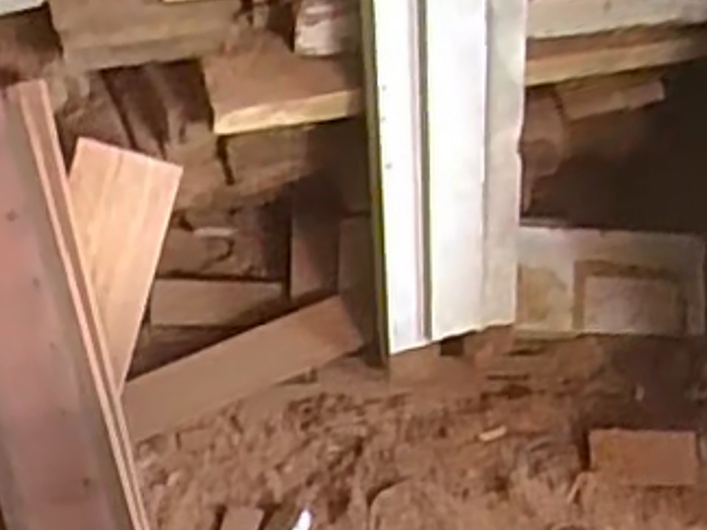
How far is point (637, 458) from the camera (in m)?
1.393
